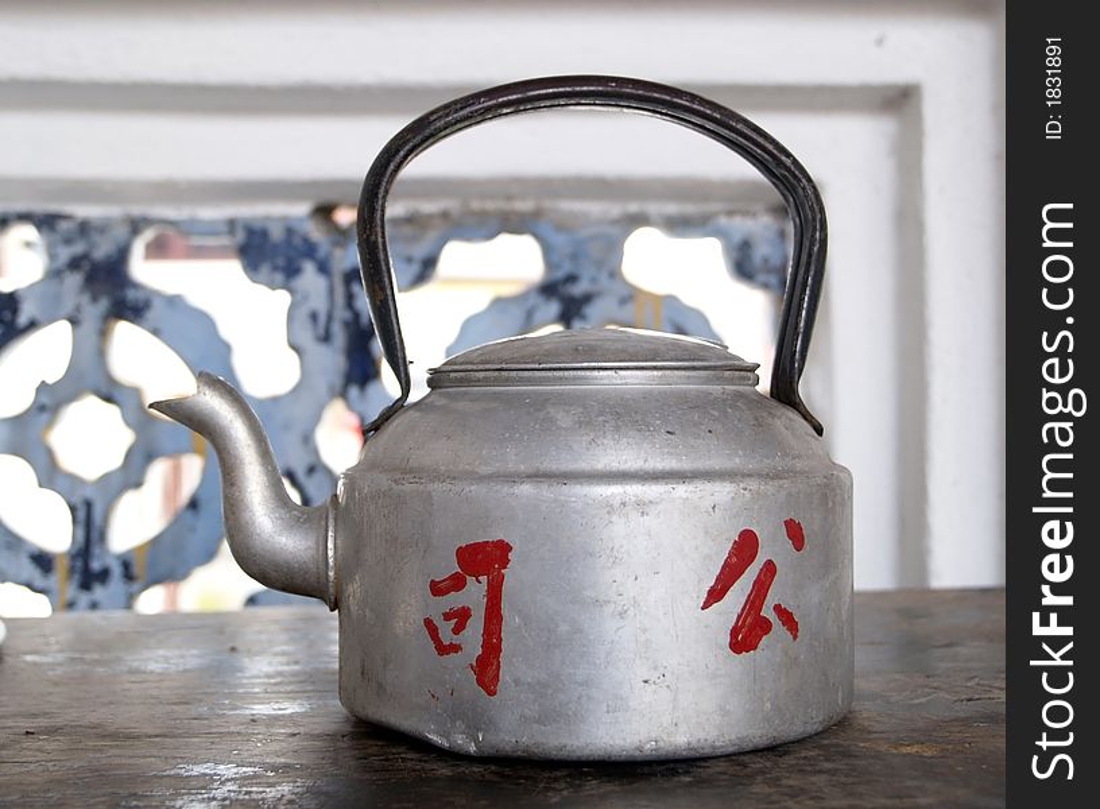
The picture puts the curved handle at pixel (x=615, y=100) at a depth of 76.1 centimetres.
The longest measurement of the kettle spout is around 11.9 centimetres.
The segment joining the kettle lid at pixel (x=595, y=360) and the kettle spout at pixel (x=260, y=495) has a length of 16.5 centimetres.
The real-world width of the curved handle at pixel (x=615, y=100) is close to 20.0 centimetres.
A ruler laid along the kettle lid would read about 13.6 centimetres.
